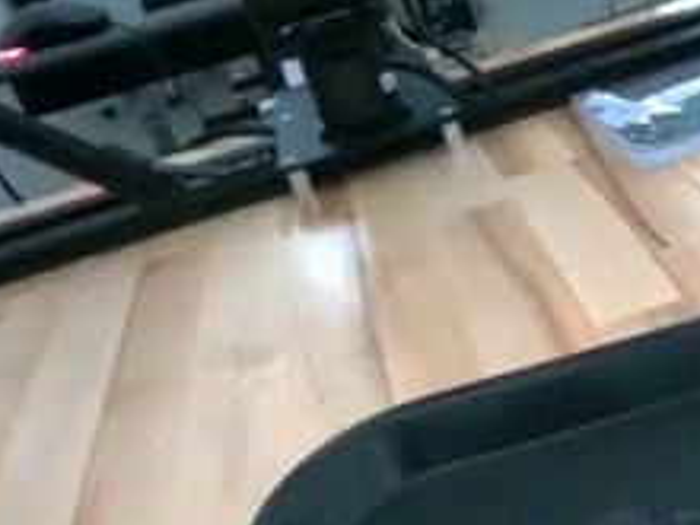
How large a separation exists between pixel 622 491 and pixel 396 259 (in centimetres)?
26.0

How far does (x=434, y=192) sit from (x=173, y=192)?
0.632 feet

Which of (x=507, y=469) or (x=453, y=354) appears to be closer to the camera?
(x=507, y=469)

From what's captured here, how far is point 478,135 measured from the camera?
71.5 cm

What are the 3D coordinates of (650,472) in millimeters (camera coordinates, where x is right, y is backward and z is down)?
(103, -338, 72)

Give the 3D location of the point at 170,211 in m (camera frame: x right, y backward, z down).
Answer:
(-0.115, -0.737, -0.031)

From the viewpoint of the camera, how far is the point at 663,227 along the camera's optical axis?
1.658 feet

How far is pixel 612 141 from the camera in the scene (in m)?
0.620

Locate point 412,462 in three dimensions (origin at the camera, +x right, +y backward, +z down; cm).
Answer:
(2.3, -38.1, 7.5)

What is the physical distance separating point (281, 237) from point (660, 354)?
32.8cm

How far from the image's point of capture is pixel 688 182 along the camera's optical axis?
0.542 meters

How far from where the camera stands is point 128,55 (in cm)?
111.0

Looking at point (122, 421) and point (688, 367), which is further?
point (122, 421)

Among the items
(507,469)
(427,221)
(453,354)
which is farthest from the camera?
(427,221)

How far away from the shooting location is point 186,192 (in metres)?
0.736

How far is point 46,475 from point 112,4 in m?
0.783

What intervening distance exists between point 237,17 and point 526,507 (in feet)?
2.784

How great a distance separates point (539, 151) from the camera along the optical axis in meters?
0.650

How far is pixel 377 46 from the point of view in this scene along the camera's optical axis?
0.716m

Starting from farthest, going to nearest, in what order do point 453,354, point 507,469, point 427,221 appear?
point 427,221 > point 453,354 > point 507,469

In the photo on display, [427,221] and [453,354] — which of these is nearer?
[453,354]

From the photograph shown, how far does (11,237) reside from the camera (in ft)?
2.574

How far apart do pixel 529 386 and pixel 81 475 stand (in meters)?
0.211
